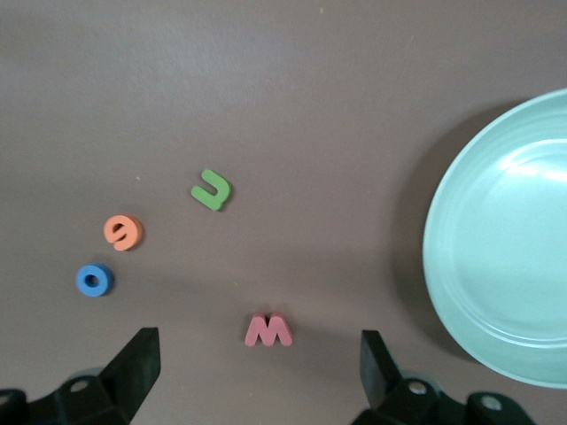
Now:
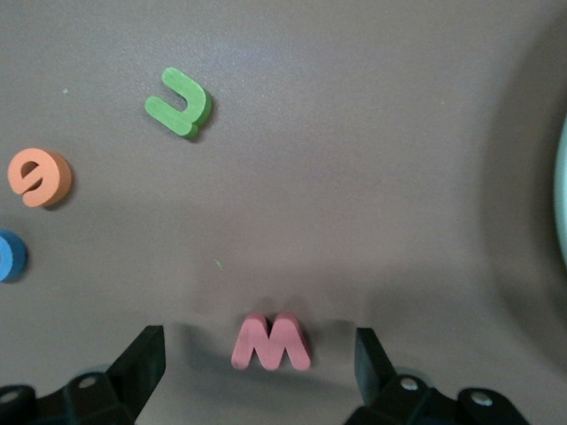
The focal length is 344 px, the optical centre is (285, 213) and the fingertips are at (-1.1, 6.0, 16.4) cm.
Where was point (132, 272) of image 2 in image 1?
[181, 289]
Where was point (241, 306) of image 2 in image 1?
[250, 308]
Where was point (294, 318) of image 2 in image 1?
[282, 315]
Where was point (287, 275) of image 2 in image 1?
[278, 290]
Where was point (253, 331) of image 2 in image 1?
[258, 323]
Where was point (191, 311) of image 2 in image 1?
[219, 311]
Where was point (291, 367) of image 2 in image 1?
[281, 344]
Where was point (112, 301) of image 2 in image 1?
[168, 306]
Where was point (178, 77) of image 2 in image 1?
[212, 175]
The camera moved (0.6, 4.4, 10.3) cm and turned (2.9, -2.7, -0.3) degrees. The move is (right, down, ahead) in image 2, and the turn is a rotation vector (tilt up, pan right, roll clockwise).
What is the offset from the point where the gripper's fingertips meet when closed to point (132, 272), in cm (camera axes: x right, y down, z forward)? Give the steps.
Same point in image 1: (181, 289)
Lens distortion: small
Corrected for the turn = (181, 289) rotated by (-2.9, 2.7, 0.3) degrees = (197, 306)
Disparity in x = 197 − 132 = 65 px
Pixels from centre = 197 − 285 = -88 px
Depth = (focal length × move right − pixels from centre × move ahead) / disparity = (344 × 0.6 − (-88) × 10.3) / 65 = (206.4 − (-906.4)) / 65 = 1112.8 / 65 = 17.1 cm
Right of the camera = (x − centre x) × depth / focal length = (132 − 285) × 17.1 / 344 = -7.6 cm
Down from the camera = (y − centre y) × depth / focal length = (272 − 213) × 17.1 / 344 = 2.9 cm
Offset = (right, down, depth) − fingertips = (-7.6, 2.9, 17.1) − (-1.1, 6.0, 16.4) = (-6.5, -3.1, 0.7) cm
Between the fingers? no
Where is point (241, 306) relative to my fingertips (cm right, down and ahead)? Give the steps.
Same point in image 1: (250, 308)
Lens distortion: small, but the parallax is too slight for a reliable depth
Depth by eye ≈ 15.9 cm
Right of the camera = (x − centre x) × depth / focal length = (241 − 285) × 15.9 / 344 = -2.0 cm
Down from the camera = (y − centre y) × depth / focal length = (306 − 213) × 15.9 / 344 = 4.3 cm
Offset = (right, down, depth) − fingertips = (-2.0, 4.3, 15.9) − (-1.1, 6.0, 16.4) = (-0.9, -1.7, -0.5) cm
Between the fingers? maybe
